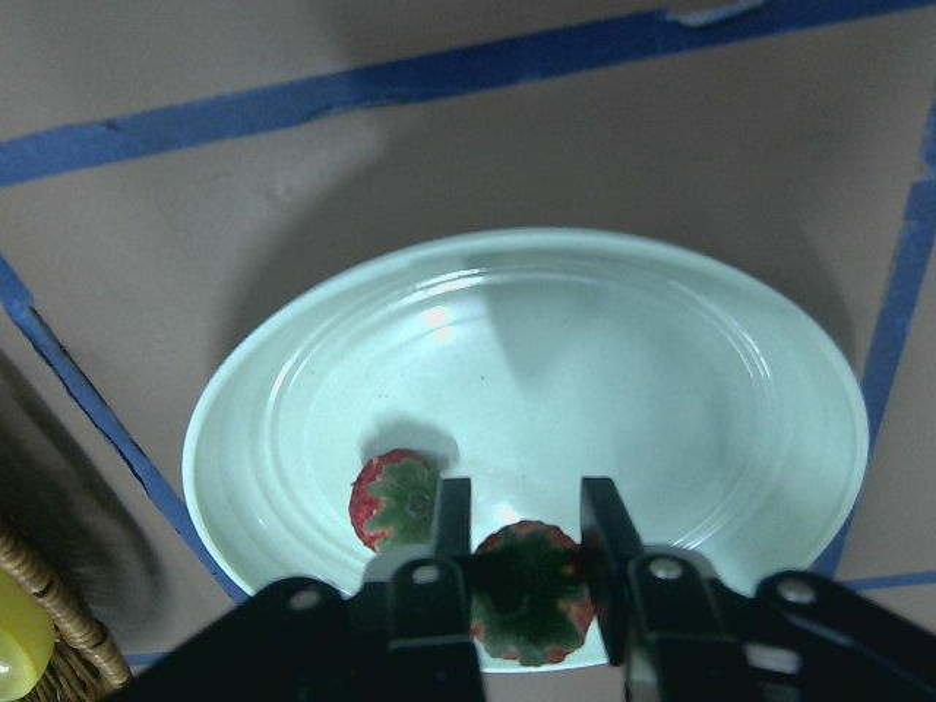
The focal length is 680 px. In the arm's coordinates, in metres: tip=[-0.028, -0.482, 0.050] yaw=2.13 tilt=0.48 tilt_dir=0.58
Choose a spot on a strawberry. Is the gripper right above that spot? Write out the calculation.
Strawberry: pixel (531, 603)
Where the gripper would land: (528, 515)
Gap right in the image ≈ 0.000 m
Gap up in the image ≈ -0.002 m
Image right, in the arm's axes = (cos(yaw), sin(yaw)) = (cos(2.13), sin(2.13)) = (-0.531, 0.848)
Image up, in the arm's axes = (-sin(yaw), cos(yaw)) = (-0.848, -0.531)
Move = gap right × image right + gap up × image up = 0.000 × (-0.531, 0.848) + (-0.002) × (-0.848, -0.531) = (0.002, 0.001) m
Goal = tip + move = (-0.028, -0.482) + (0.002, 0.001) = (-0.026, -0.481) m
Distance to move = √(0.002² + 0.001²) = 0.002 m
Lined up (within 0.02 m)? 0.002 < 0.02, so yes
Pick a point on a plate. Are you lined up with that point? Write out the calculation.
Plate: pixel (541, 359)
Where the gripper would land: (528, 515)
Gap right in the image ≈ 0.006 m
Gap up in the image ≈ 0.008 m
Image right, in the arm's axes = (cos(yaw), sin(yaw)) = (cos(2.13), sin(2.13)) = (-0.531, 0.848)
Image up, in the arm's axes = (-sin(yaw), cos(yaw)) = (-0.848, -0.531)
Move = gap right × image right + gap up × image up = 0.006 × (-0.531, 0.848) + 0.008 × (-0.848, -0.531) = (-0.010, 0.001) m
Goal = tip + move = (-0.028, -0.482) + (-0.010, 0.001) = (-0.038, -0.481) m
Distance to move = √((-0.010)² + 0.001²) = 0.010 m
Lined up (within 0.02 m)? 0.010 < 0.02, so yes
